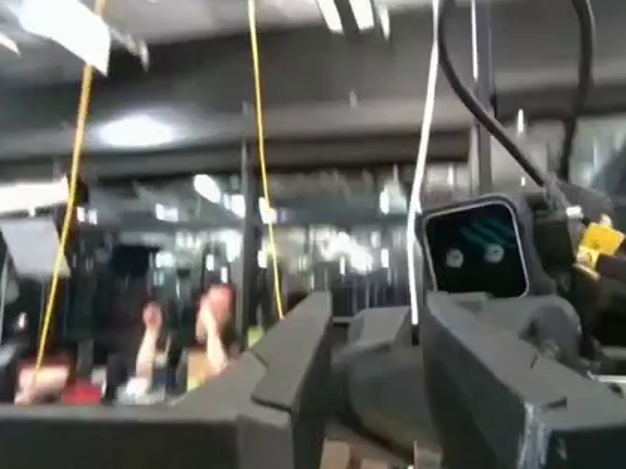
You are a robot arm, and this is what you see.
Q: Distance from the surface at <203, 205> to the surface at <474, 21>? Report lengths in metres.
A: 2.17
Q: Check whether the distance from the camera to the surface at <145, 88> exceeds 5.2 m. (Y/N)
A: N.
Q: What's the distance from my viewpoint to the surface at <203, 205>? Report lengths in metres.
A: 3.53
Q: How far from the camera would you say the surface at <48, 106> is? Report lengths in metres.
A: 3.62
Q: Report the point-to-point distance between the surface at <209, 72> and the surface at <48, 106>. Report lengths in metres.
A: 1.28
Q: What is the true 3D distance from the surface at <30, 50> to the surface at <190, 151>? Report lengths in metres.
A: 1.26
